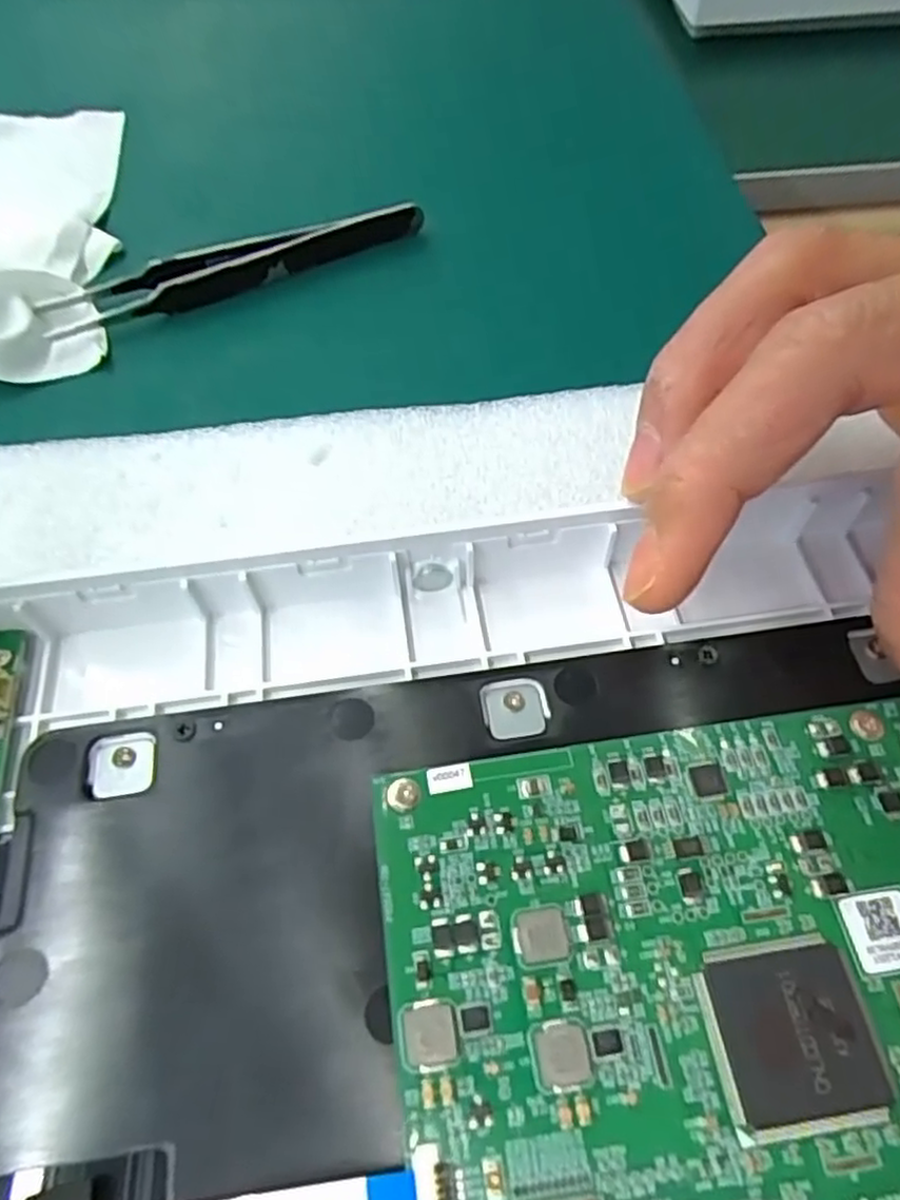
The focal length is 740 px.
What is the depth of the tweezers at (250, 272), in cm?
22.0
